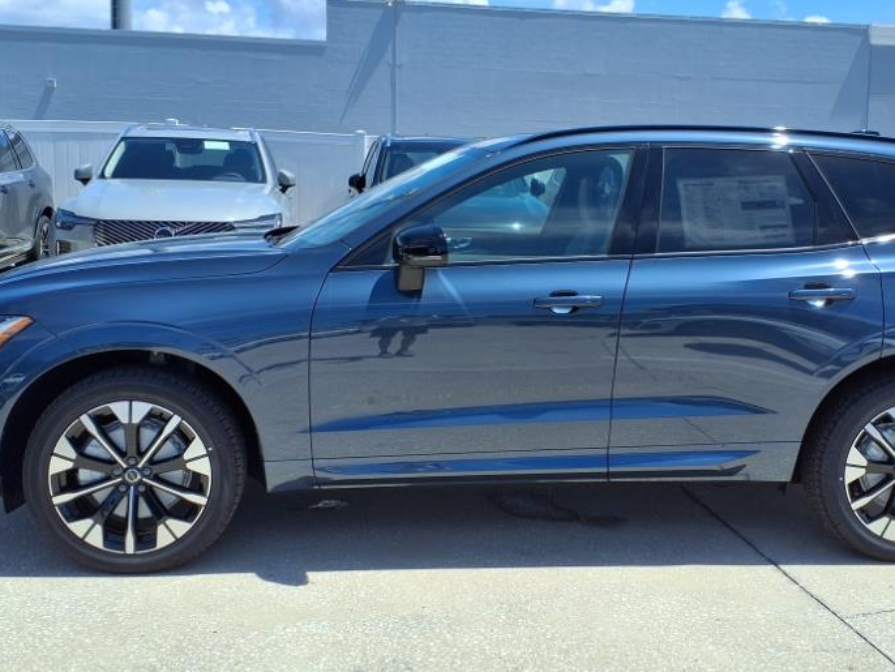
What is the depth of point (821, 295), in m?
3.860
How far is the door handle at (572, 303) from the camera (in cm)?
379.5
